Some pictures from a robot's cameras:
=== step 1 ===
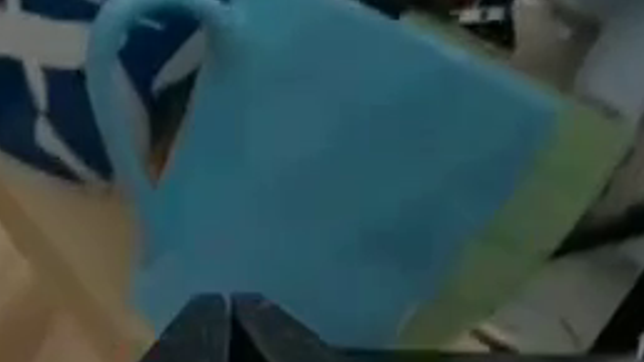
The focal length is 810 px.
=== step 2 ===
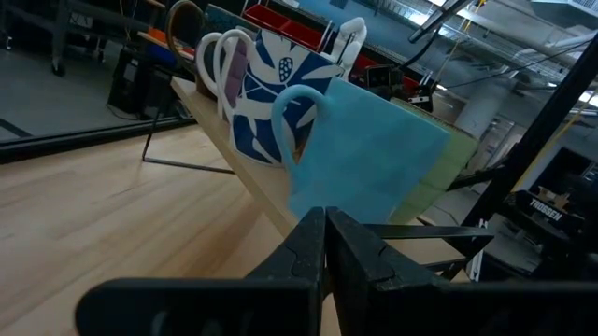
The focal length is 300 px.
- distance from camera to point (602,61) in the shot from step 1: 494.9cm.
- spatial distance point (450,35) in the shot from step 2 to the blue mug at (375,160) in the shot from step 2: 515.1cm.
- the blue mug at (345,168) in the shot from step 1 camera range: 18.9cm.
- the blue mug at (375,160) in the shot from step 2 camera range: 18.4cm.
